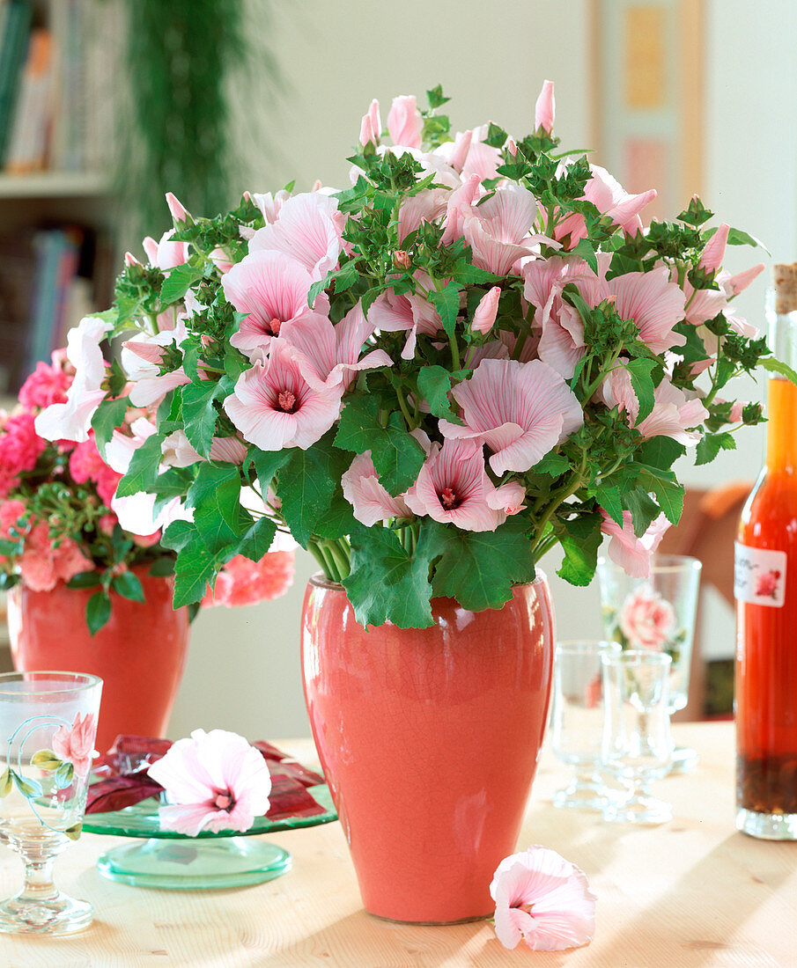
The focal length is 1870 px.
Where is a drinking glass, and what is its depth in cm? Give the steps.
Position in the image: (656, 620)
Edge pixels: (653, 554), (694, 764)
Span in pixels = √((694 - 653)² + (764 - 554)²) = 214 px
Actual span ≈ 20.0 cm
Distance from the camera = focal length · actual span / span in pixels = 1870 · 20.0 / 214 = 174.8 cm
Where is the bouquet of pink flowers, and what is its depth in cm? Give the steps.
Position in the image: (420, 367)
Edge pixels: (37, 425), (746, 326)
Span in pixels = √((746 - 37)² + (425 - 326)²) = 716 px
Actual span ≈ 46.7 cm
Distance from the camera = focal length · actual span / span in pixels = 1870 · 46.7 / 716 = 122.0 cm
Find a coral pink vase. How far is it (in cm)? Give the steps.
Position in the image: (430, 742)
Edge pixels: (427, 921), (433, 599)
Span in pixels = √((433 - 427)² + (921 - 599)²) = 322 px
Actual span ≈ 22.3 cm
Distance from the camera = focal length · actual span / span in pixels = 1870 · 22.3 / 322 = 129.5 cm
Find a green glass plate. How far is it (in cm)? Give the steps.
Position in the image: (151, 824)
Edge pixels: (84, 825), (337, 816)
Span in pixels = √((337 - 84)² + (825 - 816)²) = 253 px
Actual span ≈ 19.1 cm
Distance from the camera = focal length · actual span / span in pixels = 1870 · 19.1 / 253 = 141.2 cm
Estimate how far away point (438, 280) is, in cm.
117.7
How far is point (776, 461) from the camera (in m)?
1.50
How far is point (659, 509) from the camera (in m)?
1.26
